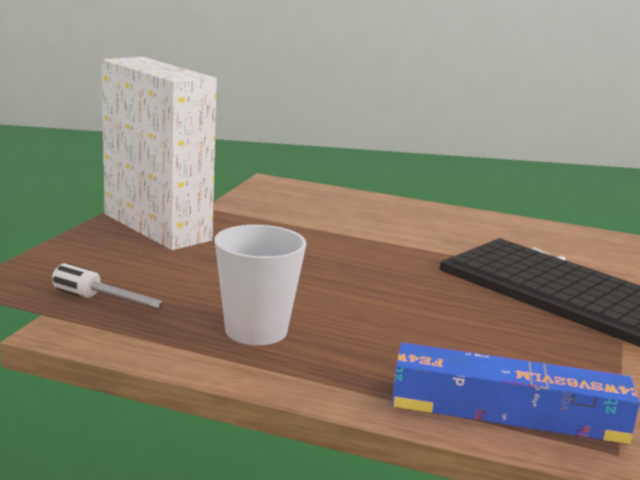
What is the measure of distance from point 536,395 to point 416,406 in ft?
0.323

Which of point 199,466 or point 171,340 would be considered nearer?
point 171,340

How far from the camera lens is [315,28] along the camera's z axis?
4.093m

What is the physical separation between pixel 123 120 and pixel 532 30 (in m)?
3.446

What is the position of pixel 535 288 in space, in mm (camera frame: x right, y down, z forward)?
(239, 54, 927)

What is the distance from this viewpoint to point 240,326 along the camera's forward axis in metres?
0.788

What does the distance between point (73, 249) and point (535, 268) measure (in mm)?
543

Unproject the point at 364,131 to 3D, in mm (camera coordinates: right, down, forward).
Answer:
(227, -554, 4275)

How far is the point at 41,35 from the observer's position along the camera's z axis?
4104 mm

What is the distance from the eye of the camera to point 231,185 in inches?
140.54

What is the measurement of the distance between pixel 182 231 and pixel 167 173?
7.4 cm

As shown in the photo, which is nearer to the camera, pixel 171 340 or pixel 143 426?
pixel 171 340

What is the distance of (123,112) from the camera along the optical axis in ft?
3.338

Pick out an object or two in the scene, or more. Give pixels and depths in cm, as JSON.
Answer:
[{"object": "screwdriver", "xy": [90, 286], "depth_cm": 85.4}]

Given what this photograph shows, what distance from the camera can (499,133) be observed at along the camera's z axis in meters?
4.280

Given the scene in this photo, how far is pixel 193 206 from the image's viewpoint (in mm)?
1003

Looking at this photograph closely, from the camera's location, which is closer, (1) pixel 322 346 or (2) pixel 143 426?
(1) pixel 322 346

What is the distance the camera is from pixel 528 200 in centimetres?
367.1
